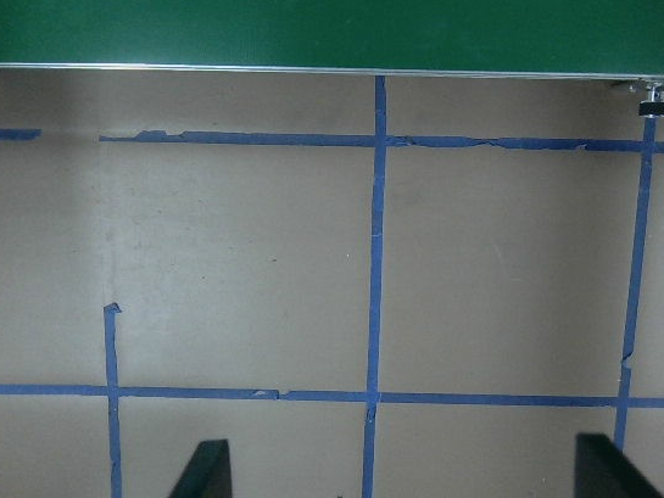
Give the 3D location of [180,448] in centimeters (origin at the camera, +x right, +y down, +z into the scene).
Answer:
(-14.7, 19.4, 55.7)

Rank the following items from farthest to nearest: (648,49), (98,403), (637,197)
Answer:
(98,403), (637,197), (648,49)

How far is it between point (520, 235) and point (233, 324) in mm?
279

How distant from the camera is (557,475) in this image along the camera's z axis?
0.54m

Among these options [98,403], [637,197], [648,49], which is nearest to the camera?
[648,49]

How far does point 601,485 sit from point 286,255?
411 millimetres

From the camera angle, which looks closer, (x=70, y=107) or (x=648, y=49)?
(x=648, y=49)

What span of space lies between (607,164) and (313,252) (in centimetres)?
27.7

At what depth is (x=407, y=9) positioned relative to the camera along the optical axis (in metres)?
0.41

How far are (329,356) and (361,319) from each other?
0.05 metres

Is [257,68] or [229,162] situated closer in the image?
[257,68]

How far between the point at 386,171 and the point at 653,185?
242 millimetres

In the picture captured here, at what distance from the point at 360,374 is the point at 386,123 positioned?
235 mm

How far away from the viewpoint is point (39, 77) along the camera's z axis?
1.668 feet

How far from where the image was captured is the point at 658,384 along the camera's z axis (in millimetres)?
522

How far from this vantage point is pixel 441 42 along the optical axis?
1.361 feet

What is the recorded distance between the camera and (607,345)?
0.52 metres

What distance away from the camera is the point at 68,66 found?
1.433ft

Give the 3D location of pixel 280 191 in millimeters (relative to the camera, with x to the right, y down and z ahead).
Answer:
(-46, -52, 513)

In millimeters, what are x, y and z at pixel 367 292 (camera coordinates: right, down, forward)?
(33, 41, 523)

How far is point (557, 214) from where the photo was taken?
0.50 metres

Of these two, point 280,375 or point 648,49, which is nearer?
point 648,49

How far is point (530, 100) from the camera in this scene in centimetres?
48.9
